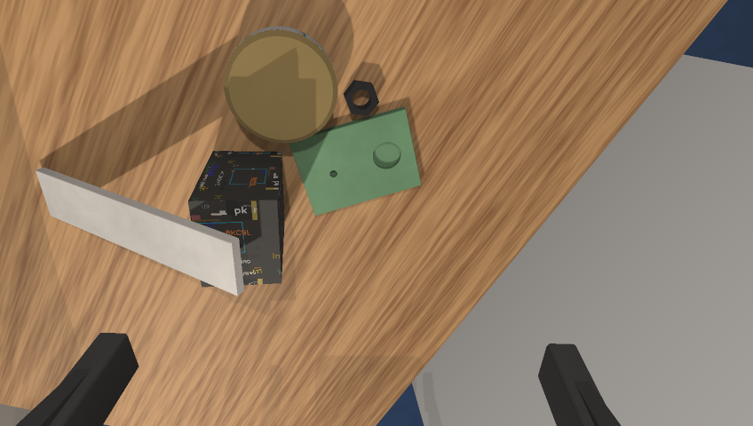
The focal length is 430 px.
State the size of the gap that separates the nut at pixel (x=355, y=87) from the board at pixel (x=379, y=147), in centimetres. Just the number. 0.5
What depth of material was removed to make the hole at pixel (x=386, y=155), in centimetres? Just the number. 0.5
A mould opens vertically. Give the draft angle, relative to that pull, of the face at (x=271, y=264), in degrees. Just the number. 90
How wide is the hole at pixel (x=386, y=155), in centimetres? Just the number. 2.6
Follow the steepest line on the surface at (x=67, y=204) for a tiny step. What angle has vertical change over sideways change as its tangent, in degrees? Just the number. 36
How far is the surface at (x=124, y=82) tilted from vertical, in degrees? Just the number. 90
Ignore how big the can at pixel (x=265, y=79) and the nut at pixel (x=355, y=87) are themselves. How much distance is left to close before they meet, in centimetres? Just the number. 0.8
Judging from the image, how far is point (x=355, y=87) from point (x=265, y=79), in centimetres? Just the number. 7.4
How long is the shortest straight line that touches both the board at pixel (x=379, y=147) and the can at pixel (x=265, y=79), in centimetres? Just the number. 0.6
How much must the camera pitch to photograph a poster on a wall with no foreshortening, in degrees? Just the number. 60
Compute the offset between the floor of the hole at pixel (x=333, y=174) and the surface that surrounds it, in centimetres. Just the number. 0.5
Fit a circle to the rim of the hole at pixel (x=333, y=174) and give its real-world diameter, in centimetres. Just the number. 0.7
